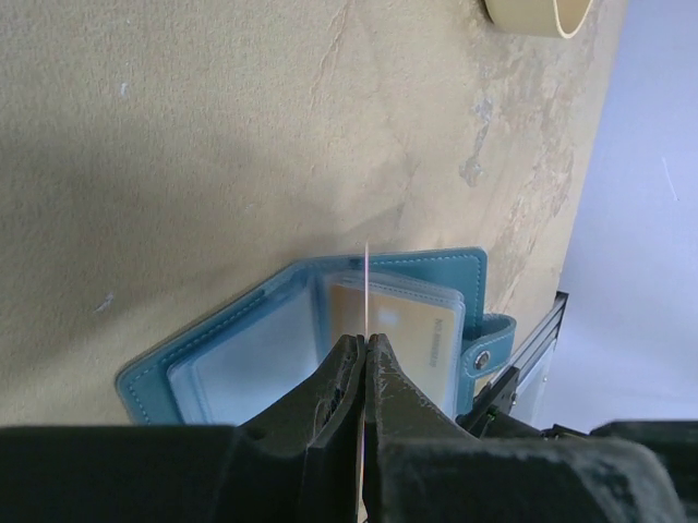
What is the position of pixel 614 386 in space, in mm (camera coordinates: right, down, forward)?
(394, 185, 658)

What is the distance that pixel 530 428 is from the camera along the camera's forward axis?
45.2 cm

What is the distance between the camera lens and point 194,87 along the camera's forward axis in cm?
14.1

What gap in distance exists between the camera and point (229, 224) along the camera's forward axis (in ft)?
0.543

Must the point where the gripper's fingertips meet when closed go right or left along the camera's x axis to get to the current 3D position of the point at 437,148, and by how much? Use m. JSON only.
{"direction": "right", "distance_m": 0.044}

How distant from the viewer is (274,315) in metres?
0.194

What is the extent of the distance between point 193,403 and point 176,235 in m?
0.063

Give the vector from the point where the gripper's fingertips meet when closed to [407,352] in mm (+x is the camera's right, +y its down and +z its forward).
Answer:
(18, 11, 43)

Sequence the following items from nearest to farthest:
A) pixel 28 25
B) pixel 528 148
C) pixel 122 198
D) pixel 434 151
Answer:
pixel 28 25
pixel 122 198
pixel 434 151
pixel 528 148

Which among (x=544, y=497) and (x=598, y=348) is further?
(x=598, y=348)

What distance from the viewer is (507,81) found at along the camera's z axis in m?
0.308

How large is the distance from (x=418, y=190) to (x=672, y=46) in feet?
1.486

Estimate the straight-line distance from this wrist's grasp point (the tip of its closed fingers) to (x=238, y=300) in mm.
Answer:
56

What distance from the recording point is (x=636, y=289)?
23.47 inches

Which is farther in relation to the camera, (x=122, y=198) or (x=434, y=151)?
(x=434, y=151)

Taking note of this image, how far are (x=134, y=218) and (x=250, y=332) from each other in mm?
67

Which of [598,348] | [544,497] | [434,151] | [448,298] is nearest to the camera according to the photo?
[544,497]

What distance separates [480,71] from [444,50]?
0.048 m

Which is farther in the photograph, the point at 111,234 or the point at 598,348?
the point at 598,348

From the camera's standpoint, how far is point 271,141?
168 mm

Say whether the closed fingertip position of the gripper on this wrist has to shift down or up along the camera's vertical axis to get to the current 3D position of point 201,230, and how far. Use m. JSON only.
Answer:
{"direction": "up", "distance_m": 0.036}

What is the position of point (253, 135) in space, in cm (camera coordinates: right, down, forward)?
(-3.2, -4.3, 16.2)

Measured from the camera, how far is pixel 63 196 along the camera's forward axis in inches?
4.84

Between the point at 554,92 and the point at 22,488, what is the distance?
440 millimetres

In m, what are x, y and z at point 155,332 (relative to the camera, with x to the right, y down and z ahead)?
(-0.061, 0.023, 0.155)

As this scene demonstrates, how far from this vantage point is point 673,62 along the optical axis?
500mm

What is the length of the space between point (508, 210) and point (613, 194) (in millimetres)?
291
